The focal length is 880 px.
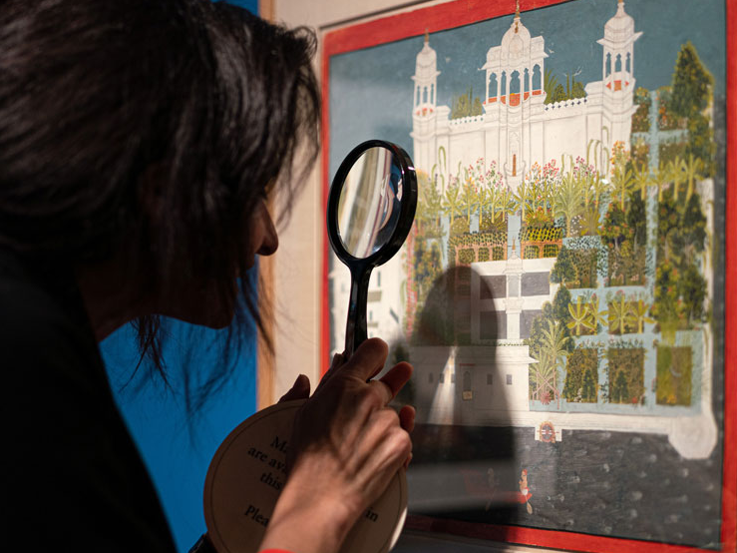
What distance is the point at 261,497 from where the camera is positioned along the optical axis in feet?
2.64

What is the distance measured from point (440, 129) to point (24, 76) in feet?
1.56

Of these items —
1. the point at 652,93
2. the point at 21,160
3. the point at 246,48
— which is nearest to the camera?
the point at 21,160

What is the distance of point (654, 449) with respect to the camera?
2.54ft

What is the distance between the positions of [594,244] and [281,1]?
20.5 inches

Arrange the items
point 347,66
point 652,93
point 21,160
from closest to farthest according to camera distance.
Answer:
point 21,160 → point 652,93 → point 347,66

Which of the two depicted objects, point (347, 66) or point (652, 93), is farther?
point (347, 66)

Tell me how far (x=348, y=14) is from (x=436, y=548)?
0.61 m

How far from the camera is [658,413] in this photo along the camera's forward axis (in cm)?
77

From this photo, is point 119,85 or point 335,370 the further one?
point 335,370

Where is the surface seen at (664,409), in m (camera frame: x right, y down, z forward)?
(0.26, 0.12, 0.77)

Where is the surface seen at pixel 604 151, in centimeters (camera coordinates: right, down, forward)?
(22, -12, 82)

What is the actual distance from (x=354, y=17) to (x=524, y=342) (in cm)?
43

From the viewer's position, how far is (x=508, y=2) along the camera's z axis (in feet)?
2.93

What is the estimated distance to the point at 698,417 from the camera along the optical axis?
751 millimetres

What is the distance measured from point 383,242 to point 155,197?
318 millimetres

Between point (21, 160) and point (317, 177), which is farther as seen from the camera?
point (317, 177)

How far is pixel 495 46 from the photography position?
0.90m

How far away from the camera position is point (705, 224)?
761mm

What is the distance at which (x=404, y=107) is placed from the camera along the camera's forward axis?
97cm

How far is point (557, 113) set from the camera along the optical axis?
0.85 m

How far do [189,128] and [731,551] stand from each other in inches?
21.8

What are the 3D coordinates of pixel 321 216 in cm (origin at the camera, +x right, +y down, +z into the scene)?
(-6, -7, 104)
